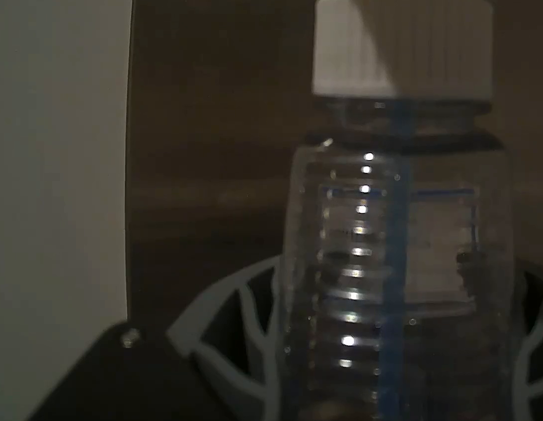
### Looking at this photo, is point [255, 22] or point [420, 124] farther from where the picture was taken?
point [255, 22]

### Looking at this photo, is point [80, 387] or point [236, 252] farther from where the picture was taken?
point [236, 252]

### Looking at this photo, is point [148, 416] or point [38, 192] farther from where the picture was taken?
point [38, 192]

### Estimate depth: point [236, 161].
~22.7 centimetres

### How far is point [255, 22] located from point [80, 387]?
~18.0 centimetres

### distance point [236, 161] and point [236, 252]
~4.0 centimetres

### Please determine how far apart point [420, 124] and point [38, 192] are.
~20.3 centimetres

